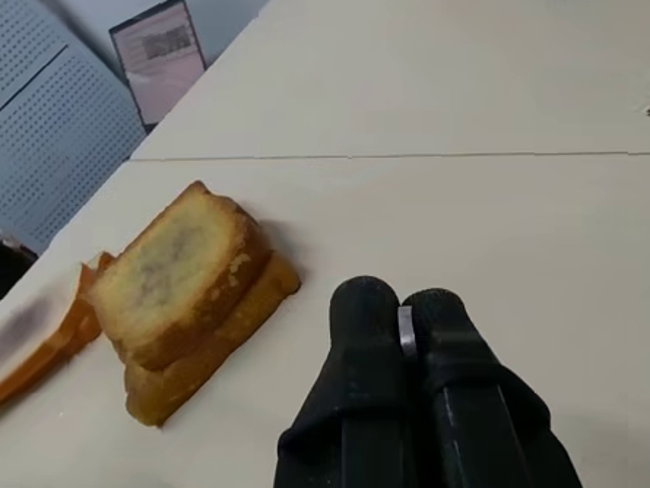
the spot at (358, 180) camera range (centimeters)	34.2
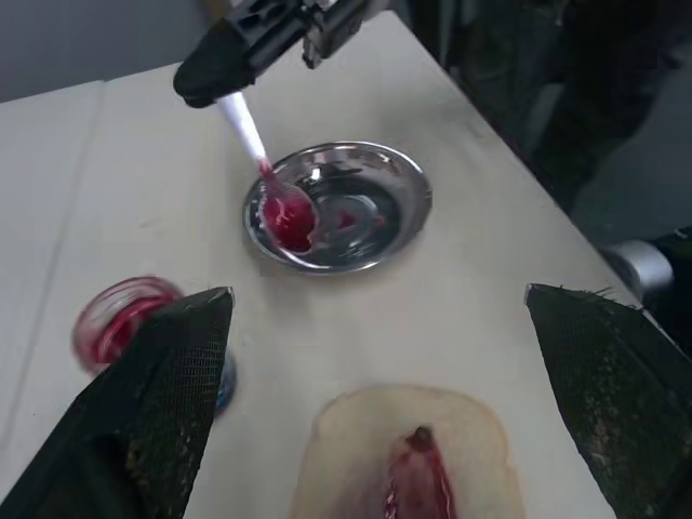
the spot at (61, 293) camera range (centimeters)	33.1
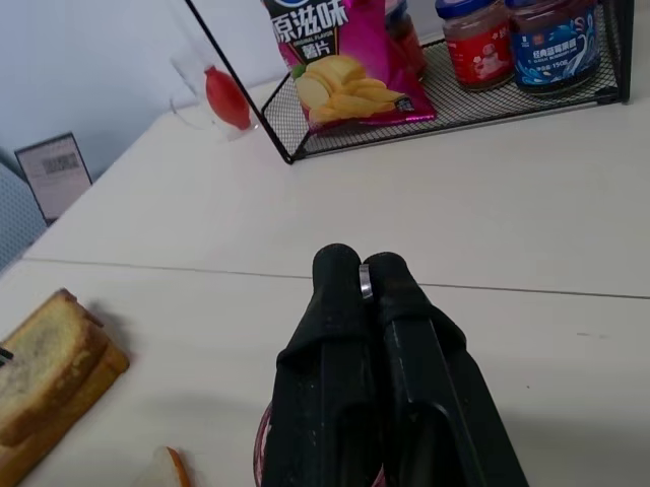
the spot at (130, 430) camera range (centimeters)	26.6
